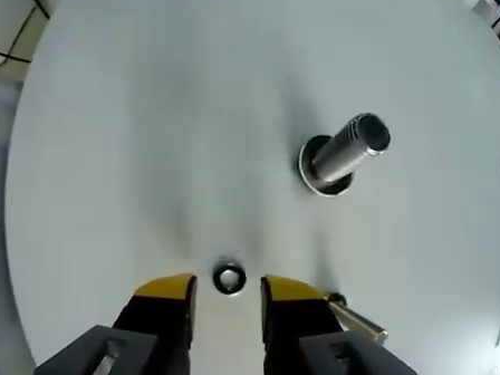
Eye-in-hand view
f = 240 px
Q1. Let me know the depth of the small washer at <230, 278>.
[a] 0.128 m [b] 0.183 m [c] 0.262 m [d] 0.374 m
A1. a

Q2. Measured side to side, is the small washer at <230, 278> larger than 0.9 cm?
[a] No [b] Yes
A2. b

